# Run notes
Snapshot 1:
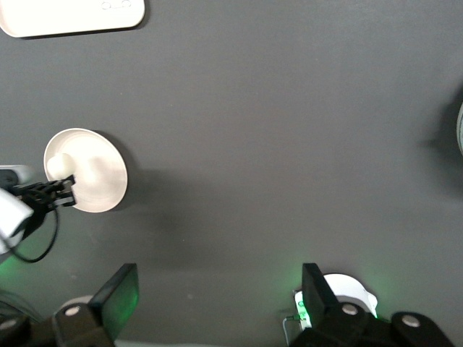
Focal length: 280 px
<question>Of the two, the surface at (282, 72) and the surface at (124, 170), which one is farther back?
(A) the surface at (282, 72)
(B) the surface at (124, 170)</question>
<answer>B</answer>
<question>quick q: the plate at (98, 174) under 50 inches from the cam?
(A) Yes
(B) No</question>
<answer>A</answer>
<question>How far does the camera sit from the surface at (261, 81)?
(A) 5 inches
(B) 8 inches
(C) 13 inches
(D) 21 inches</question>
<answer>D</answer>
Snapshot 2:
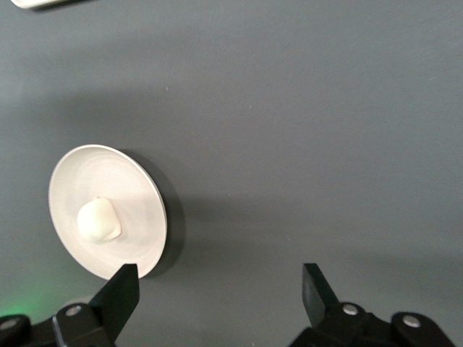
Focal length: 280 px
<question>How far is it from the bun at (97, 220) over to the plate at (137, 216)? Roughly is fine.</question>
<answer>2 inches</answer>
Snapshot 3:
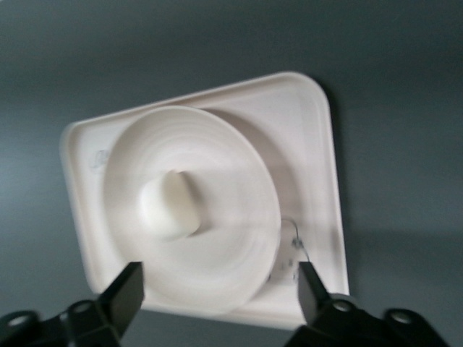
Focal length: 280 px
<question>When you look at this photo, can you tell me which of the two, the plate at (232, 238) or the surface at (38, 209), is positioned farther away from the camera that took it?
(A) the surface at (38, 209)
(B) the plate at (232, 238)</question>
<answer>A</answer>
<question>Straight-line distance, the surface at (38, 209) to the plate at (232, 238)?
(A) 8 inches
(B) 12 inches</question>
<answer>B</answer>
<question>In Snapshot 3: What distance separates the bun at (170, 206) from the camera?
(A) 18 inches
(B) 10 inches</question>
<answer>B</answer>
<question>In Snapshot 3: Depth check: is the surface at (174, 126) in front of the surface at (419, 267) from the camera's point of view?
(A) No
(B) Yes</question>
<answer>A</answer>
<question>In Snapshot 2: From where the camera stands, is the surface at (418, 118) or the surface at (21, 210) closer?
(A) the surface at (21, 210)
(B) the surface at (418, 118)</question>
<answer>B</answer>
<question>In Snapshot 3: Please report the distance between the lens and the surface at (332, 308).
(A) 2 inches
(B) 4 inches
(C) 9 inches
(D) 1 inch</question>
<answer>B</answer>
